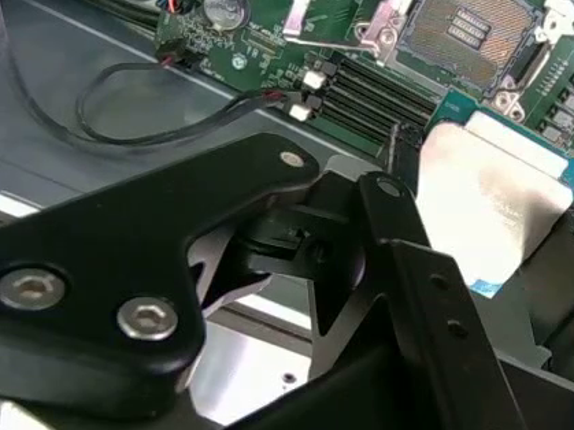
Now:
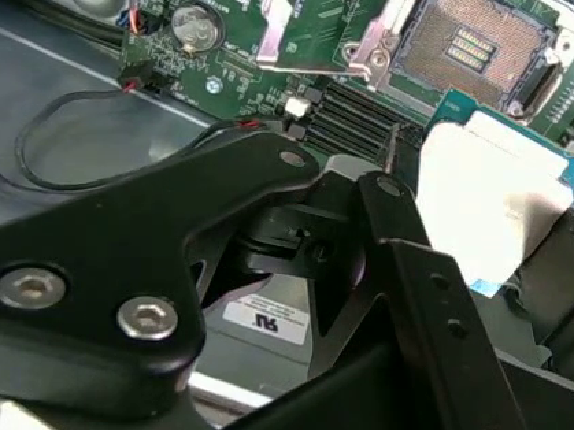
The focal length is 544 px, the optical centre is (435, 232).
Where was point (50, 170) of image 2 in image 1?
[103, 127]
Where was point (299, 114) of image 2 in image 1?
[315, 86]
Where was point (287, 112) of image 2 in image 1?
[304, 85]
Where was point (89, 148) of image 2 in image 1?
[134, 112]
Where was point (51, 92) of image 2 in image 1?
[98, 65]
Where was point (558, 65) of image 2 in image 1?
[546, 42]
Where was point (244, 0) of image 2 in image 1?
out of view
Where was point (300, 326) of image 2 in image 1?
hidden
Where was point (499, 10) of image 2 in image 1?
out of view
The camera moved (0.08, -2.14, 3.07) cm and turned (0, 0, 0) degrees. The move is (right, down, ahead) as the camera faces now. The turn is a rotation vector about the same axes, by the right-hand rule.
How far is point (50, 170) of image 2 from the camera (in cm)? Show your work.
In image 1: (103, 127)
Lens distortion: too large to triangulate
Depth by eye ≈ 19.8 cm
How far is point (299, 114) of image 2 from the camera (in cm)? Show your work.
In image 1: (315, 86)
Lens distortion: small
With the camera's turn undone = (315, 86) rotated by (0, 0, 0) degrees = (315, 86)
Disparity in y = 86 − 114 = -28 px
Pixels from centre = 86 − 232 = -146 px
Depth = (focal length × move down − pixels from centre × move ahead) ÷ disparity = (544 × (-2.14) − (-146) × 3.07) ÷ (-28) = (-1164.16 − (-448.22)) ÷ (-28) = -715.94 ÷ (-28) = 25.6 cm
